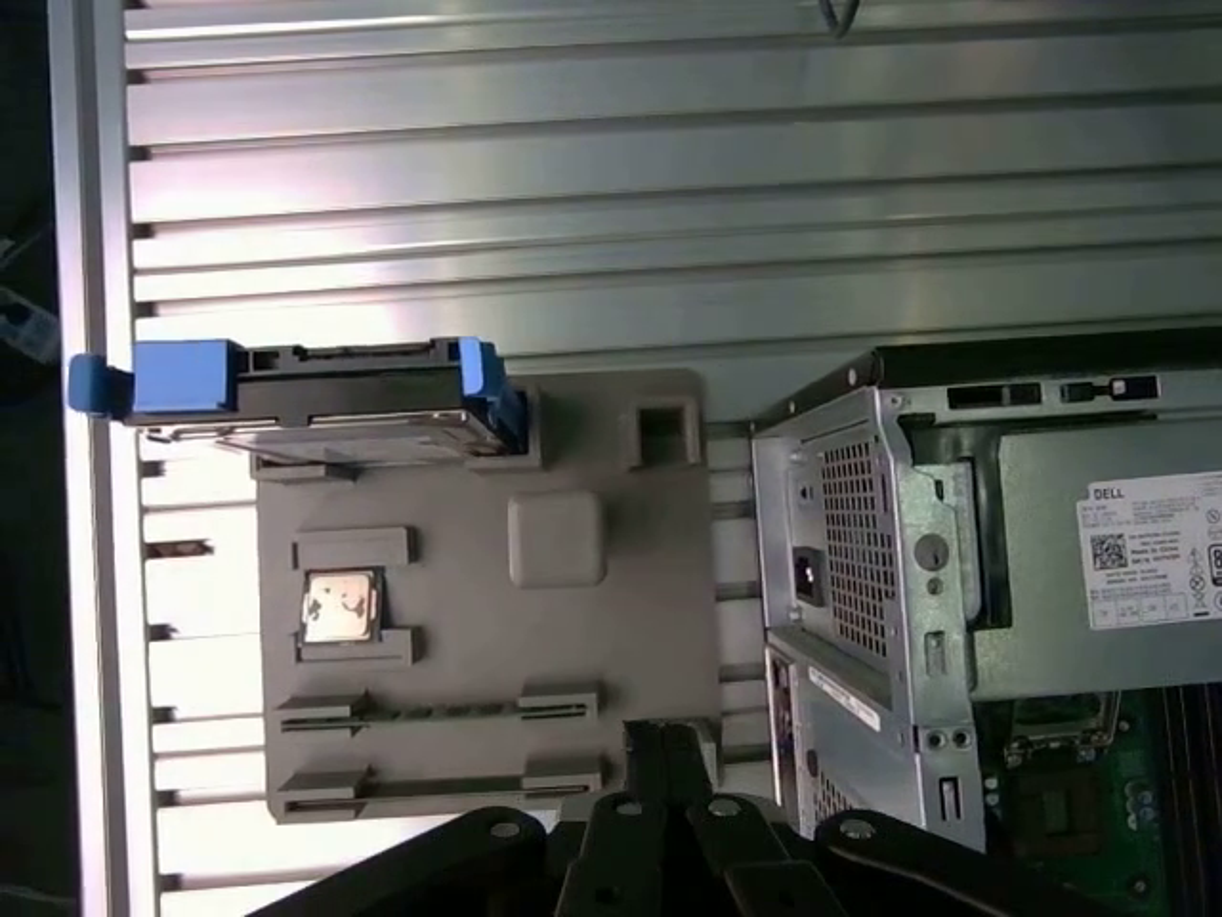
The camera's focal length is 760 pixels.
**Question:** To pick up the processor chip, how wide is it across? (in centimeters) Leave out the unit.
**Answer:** 3.6

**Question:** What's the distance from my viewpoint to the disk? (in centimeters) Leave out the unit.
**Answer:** 21.7

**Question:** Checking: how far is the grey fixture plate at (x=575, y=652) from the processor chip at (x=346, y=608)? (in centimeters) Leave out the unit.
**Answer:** 10.9

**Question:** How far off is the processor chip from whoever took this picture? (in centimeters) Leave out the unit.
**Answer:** 35.0

